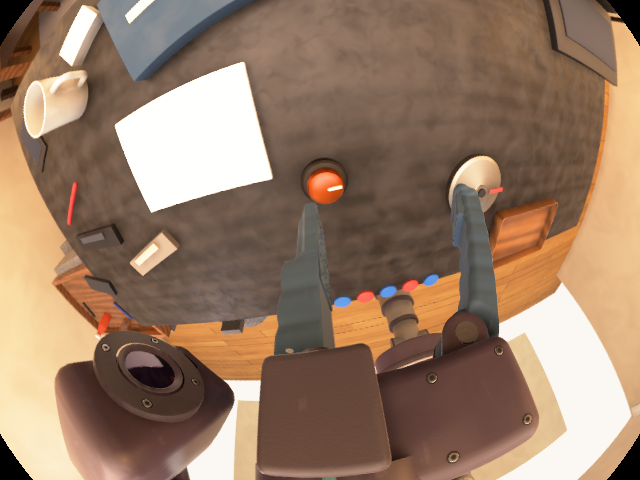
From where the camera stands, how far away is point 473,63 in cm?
19.5

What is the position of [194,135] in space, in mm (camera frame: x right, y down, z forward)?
(-163, -136, 240)

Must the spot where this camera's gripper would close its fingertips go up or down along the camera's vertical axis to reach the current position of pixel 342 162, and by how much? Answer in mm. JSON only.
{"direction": "up", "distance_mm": 84}

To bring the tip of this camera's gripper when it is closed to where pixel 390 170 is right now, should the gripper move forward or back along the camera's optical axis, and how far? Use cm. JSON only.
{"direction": "forward", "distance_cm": 9.6}

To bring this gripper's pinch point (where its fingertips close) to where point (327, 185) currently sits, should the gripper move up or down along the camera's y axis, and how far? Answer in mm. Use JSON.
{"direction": "up", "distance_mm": 47}

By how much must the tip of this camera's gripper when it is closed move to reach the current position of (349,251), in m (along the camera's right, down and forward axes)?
(0.050, 0.039, 0.181)

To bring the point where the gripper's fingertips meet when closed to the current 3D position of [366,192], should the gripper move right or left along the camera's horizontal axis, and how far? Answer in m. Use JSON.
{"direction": "right", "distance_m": 0.067}

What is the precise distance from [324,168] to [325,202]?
4.4 centimetres

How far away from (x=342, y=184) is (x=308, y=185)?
43 millimetres

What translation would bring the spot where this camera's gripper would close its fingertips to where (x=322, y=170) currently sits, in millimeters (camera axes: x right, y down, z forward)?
(3, -65, 64)

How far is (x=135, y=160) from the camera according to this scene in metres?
0.243

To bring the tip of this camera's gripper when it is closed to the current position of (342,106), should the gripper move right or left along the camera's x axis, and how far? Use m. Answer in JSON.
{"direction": "right", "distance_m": 0.027}

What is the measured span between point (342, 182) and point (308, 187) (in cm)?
4.3

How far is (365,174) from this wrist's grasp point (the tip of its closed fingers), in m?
0.137

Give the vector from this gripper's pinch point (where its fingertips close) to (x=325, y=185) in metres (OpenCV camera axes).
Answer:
(0.006, -0.047, 0.068)

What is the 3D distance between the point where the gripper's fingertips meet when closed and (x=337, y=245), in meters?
0.176

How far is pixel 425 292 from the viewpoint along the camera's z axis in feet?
5.598

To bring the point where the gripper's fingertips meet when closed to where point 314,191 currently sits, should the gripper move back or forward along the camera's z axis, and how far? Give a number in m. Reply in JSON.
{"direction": "forward", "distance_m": 0.073}

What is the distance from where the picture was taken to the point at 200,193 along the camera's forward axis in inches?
11.44

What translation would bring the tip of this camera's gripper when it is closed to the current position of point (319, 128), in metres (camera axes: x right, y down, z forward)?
(-0.001, -0.120, 0.057)
